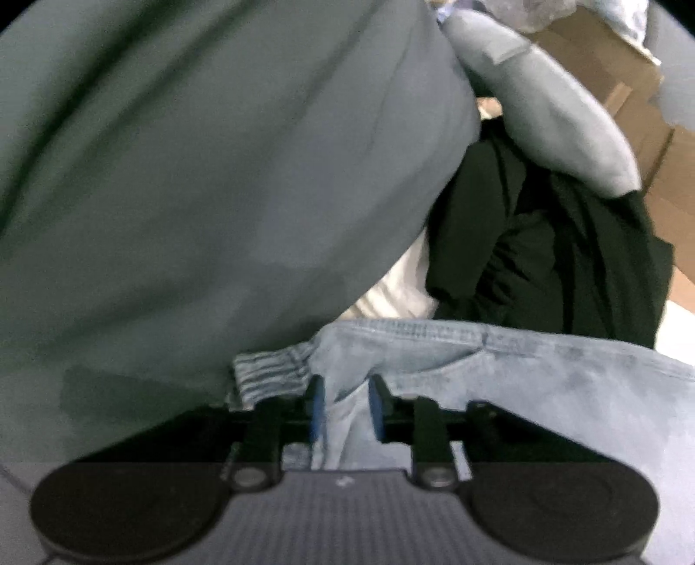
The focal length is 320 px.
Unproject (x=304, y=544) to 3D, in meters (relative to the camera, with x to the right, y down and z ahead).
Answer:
(-0.007, 0.038, 0.039)

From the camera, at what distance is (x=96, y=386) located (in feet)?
0.456

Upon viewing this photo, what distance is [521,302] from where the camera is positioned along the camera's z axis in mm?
213

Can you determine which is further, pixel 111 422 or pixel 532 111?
pixel 532 111

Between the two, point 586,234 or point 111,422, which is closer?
point 111,422

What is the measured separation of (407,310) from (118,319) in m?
0.204

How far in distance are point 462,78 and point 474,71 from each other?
0.63 inches

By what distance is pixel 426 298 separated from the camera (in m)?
0.251

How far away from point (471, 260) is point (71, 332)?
262 mm

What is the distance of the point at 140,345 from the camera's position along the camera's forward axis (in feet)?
0.496

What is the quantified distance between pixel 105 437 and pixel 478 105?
0.399 meters

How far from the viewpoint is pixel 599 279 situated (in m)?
0.194

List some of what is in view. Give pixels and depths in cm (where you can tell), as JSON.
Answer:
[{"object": "big grey-green cloth", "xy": [208, 183]}, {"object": "grey sleeve", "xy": [552, 113], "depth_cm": 19.0}, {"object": "black garment", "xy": [547, 252], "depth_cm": 21.4}]

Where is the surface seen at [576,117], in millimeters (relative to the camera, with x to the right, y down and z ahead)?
(186, -149, 179)

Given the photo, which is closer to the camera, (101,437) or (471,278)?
(101,437)

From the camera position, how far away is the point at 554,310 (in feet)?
0.674

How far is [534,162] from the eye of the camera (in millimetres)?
234

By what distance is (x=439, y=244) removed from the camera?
0.235 m
